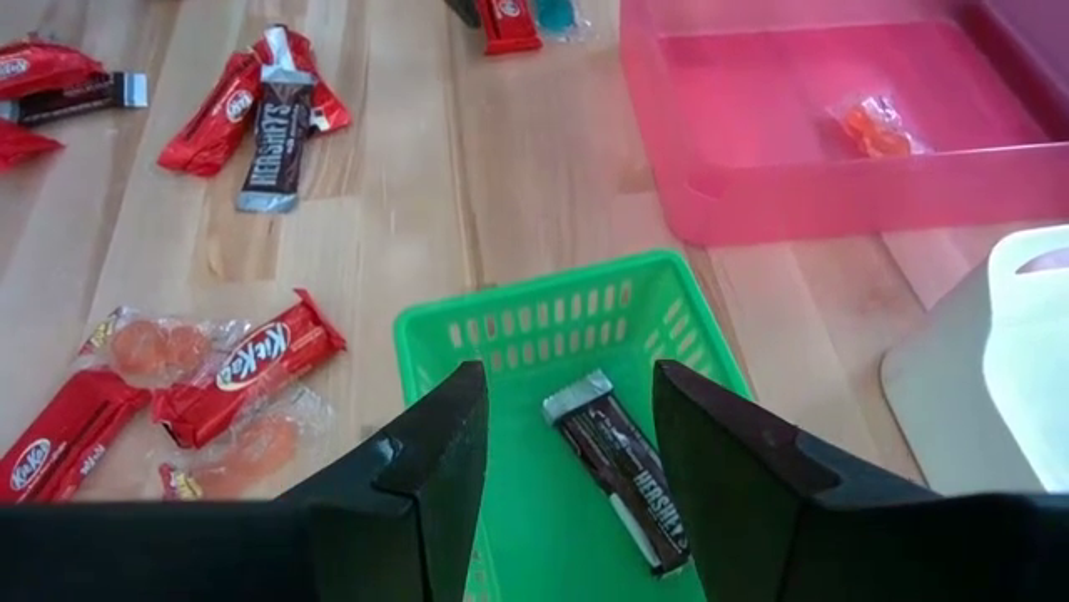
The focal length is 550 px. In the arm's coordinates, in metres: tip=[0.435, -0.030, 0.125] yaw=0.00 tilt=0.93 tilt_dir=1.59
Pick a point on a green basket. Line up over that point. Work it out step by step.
Green basket: at (610, 316)
Where the gripper would land: (565, 515)
Gap right in the picture ≈ 0.020 m
Gap up in the picture ≈ 0.074 m
Picture right, in the arm's axes = (cos(yaw), sin(yaw)) = (cos(0.00), sin(0.00)) = (1.000, 0.000)
Picture up, in the arm's axes = (-sin(yaw), cos(yaw)) = (0.000, 1.000)
Move = gap right × picture right + gap up × picture up = 0.020 × (1.000, 0.000) + 0.074 × (0.000, 1.000) = (0.020, 0.074) m
Goal = tip + move = (0.435, -0.030) + (0.020, 0.074) = (0.455, 0.044) m
Length of the move = √(0.020² + 0.074²) = 0.077 m
Already lined up (within 0.02 m)? 0.077 ≥ 0.02, so no
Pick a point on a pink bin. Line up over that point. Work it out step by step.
Pink bin: at (744, 67)
Where the gripper would land: (565, 515)
Gap right in the picture ≈ 0.122 m
Gap up in the picture ≈ 0.270 m
Picture right, in the arm's axes = (cos(yaw), sin(yaw)) = (cos(0.00), sin(0.00)) = (1.000, 0.000)
Picture up, in the arm's axes = (-sin(yaw), cos(yaw)) = (0.000, 1.000)
Move = gap right × picture right + gap up × picture up = 0.122 × (1.000, 0.000) + 0.270 × (0.000, 1.000) = (0.122, 0.270) m
Goal = tip + move = (0.435, -0.030) + (0.122, 0.270) = (0.557, 0.240) m
Length of the move = √(0.122² + 0.270²) = 0.296 m
Already lined up (within 0.02 m)? 0.296 ≥ 0.02, so no
